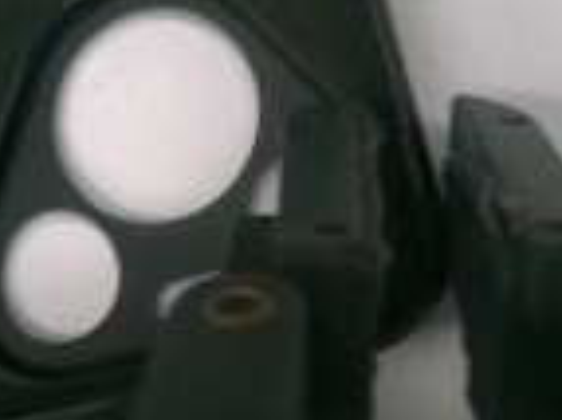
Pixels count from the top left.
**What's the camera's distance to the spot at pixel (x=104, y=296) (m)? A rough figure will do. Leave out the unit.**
0.11

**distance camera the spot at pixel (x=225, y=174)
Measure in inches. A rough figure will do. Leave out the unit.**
4

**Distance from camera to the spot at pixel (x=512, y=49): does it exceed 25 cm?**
No.

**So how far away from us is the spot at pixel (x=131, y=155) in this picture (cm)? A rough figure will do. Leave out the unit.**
11

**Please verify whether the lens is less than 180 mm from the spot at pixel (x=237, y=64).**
Yes.

